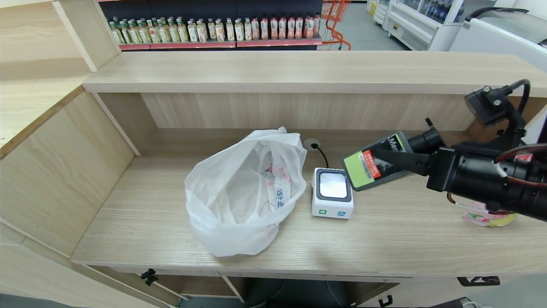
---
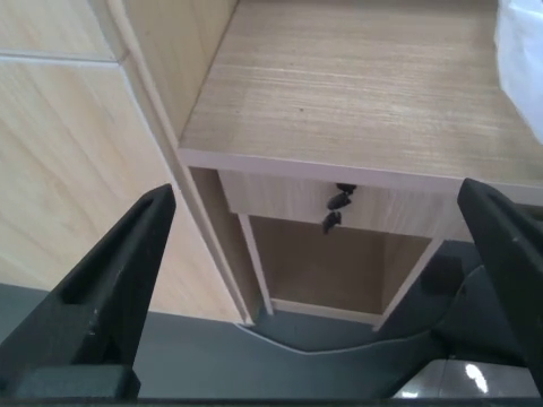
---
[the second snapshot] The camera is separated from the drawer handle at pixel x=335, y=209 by 16 in.
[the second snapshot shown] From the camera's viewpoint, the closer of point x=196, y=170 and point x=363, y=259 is point x=196, y=170.
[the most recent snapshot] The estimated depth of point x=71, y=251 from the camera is 26 in.
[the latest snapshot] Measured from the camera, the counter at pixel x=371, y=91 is 16 in away.
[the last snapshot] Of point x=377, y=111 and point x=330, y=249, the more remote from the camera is point x=330, y=249.
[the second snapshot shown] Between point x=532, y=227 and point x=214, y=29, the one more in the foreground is point x=532, y=227.
